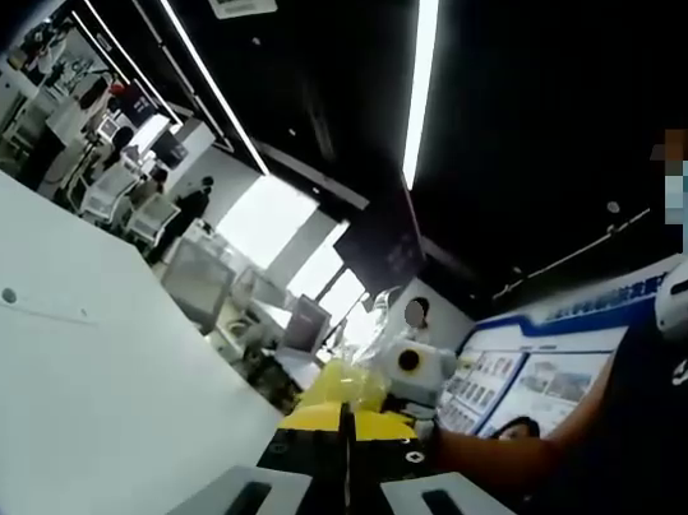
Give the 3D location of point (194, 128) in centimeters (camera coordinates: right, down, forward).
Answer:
(-309.7, -275.7, 454.9)

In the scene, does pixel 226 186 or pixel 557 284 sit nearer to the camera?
pixel 557 284

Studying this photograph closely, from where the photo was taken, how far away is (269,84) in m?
2.891

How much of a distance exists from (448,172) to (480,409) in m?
2.308

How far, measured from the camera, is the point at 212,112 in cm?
430.8

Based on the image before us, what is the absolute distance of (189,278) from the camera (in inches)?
49.75

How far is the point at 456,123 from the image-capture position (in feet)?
6.346

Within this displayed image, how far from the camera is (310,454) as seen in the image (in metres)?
0.066

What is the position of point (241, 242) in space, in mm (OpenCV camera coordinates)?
(-1837, -282, 4640)

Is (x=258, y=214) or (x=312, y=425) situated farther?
(x=258, y=214)

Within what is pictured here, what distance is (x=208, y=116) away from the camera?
4403mm

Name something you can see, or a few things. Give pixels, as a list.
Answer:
- yellowish bag (342, 386)

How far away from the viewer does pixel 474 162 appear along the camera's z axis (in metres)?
2.165

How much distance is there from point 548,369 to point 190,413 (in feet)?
7.039

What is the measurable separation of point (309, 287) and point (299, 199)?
5.547 ft

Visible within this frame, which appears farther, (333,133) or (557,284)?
(333,133)

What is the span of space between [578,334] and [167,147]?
4.435m

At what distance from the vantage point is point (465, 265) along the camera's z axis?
129.97 inches
